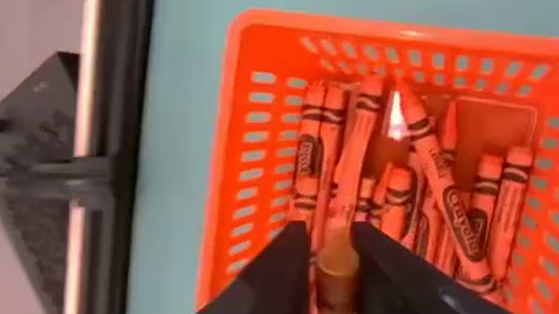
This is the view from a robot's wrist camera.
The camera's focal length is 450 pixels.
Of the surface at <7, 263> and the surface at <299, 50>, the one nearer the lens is the surface at <299, 50>.
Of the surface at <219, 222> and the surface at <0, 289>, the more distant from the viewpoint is the surface at <0, 289>.
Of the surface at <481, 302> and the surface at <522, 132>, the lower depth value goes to the surface at <481, 302>.
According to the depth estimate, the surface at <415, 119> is 150 millimeters from the camera.
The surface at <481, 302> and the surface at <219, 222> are 94 millimeters apart.
